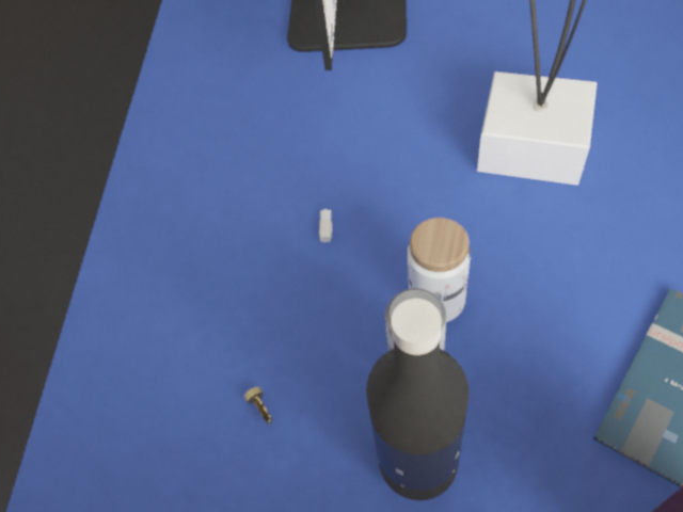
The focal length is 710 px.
(1) Quick check: how far is the bottle at <417, 405> from the plug at <326, 226>? Say it as you would aloud.
Solution: thirty-seven centimetres
(2) Quick check: how far is the bolt at <255, 399> from the jar at <440, 261>? Say it as you would aloud.
Solution: twenty-four centimetres
(3) Quick check: how far is the spot at pixel <301, 360> from the spot at pixel <506, 130>? Say it as you would aloud.
Solution: thirty-four centimetres
(4) Quick check: how far is the spot at pixel <61, 18> from the spot at pixel <222, 307>? Say it as you would aloud.
Solution: one hundred eighty-five centimetres
(5) Quick check: how far is the spot at pixel <326, 157> from the spot at pixel <562, 334>? Say it as you would aloud.
Solution: thirty-six centimetres
